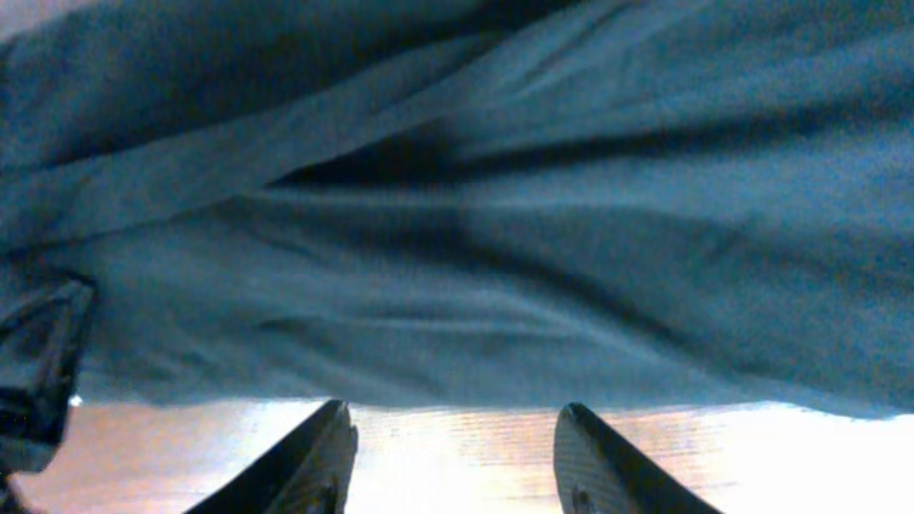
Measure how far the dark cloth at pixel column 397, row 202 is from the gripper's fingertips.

3.3 in

